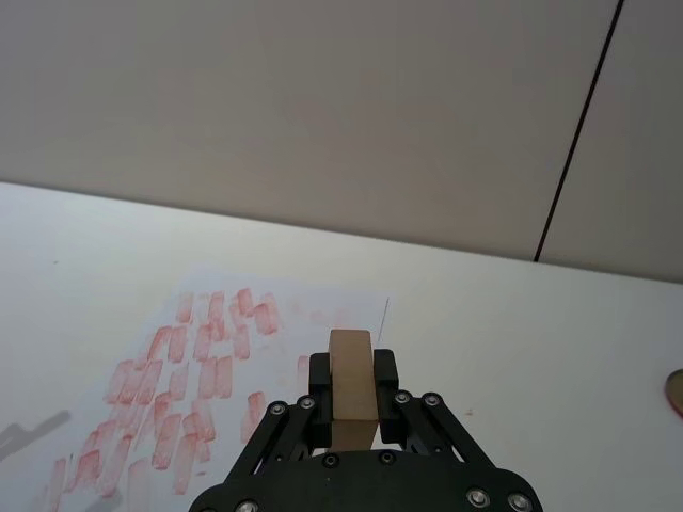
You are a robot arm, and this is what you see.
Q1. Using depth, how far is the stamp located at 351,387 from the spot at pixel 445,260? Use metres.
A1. 0.331

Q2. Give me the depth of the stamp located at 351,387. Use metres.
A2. 0.157

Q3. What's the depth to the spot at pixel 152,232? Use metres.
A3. 0.508

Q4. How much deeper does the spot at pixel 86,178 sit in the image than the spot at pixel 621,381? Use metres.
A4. 0.230

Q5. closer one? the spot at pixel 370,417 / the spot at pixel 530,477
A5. spot at pixel 370,417

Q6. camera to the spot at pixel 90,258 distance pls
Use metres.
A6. 0.465

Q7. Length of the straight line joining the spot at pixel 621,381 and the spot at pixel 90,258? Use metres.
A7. 0.533

